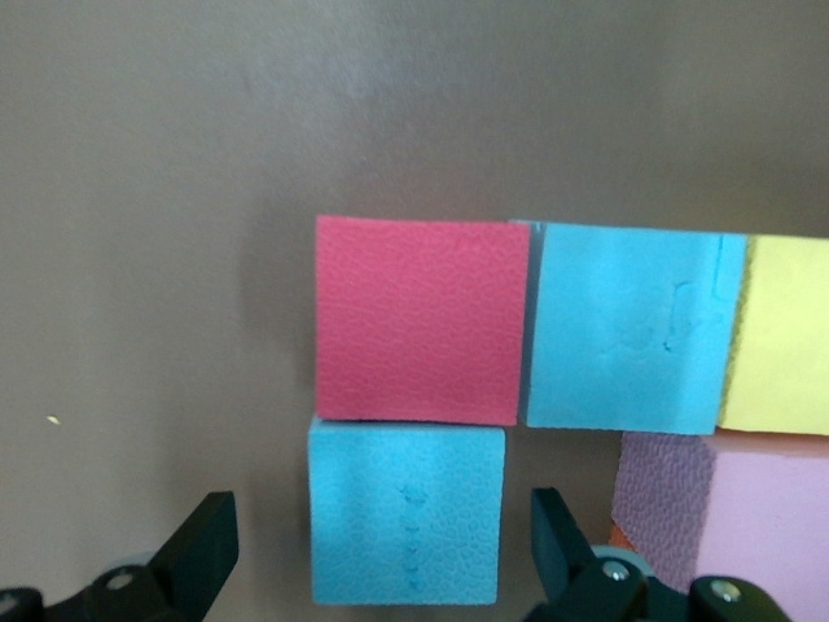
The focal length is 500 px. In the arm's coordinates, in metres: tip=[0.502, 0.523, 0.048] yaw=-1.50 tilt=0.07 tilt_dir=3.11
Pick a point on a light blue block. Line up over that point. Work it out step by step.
Light blue block: pixel (406, 512)
Where the gripper would land: (384, 495)
Gap right in the picture ≈ 0.007 m
Gap up in the picture ≈ 0.001 m
Picture right, in the arm's axes = (cos(yaw), sin(yaw)) = (cos(-1.50), sin(-1.50)) = (0.071, -0.997)
Picture up, in the arm's axes = (-sin(yaw), cos(yaw)) = (0.997, 0.071)
Move = gap right * picture right + gap up * picture up = 0.007 * (0.071, -0.997) + 0.001 * (0.997, 0.071) = (0.001, -0.007) m
Goal = tip + move = (0.502, 0.523) + (0.001, -0.007) = (0.503, 0.516) m
Length of the move = sqrt(0.001^2 + (-0.007)^2) = 0.007 m
Lined up before moving (within 0.02 m)? 0.007 < 0.02, so yes
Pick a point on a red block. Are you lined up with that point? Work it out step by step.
Red block: pixel (422, 323)
Where the gripper would land: (384, 495)
Gap right in the picture ≈ 0.013 m
Gap up in the picture ≈ 0.059 m
Picture right, in the arm's axes = (cos(yaw), sin(yaw)) = (cos(-1.50), sin(-1.50)) = (0.071, -0.997)
Picture up, in the arm's axes = (-sin(yaw), cos(yaw)) = (0.997, 0.071)
Move = gap right * picture right + gap up * picture up = 0.013 * (0.071, -0.997) + 0.059 * (0.997, 0.071) = (0.060, -0.009) m
Goal = tip + move = (0.502, 0.523) + (0.060, -0.009) = (0.562, 0.514) m
Length of the move = sqrt(0.060^2 + (-0.009)^2) = 0.061 m
Lined up (within 0.02 m)? 0.061 >= 0.02, so no
